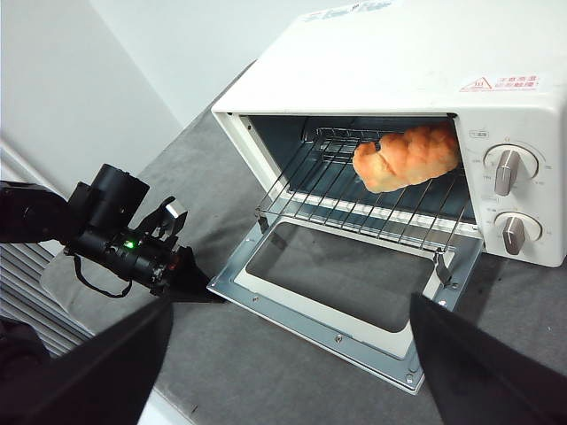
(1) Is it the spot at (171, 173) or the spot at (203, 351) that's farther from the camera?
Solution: The spot at (171, 173)
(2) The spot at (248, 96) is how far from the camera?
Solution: 45.1 centimetres
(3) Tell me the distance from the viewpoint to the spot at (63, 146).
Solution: 140.6 centimetres
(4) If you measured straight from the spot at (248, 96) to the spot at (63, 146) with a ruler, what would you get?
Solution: 121.7 centimetres
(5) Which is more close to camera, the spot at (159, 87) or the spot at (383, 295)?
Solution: The spot at (383, 295)
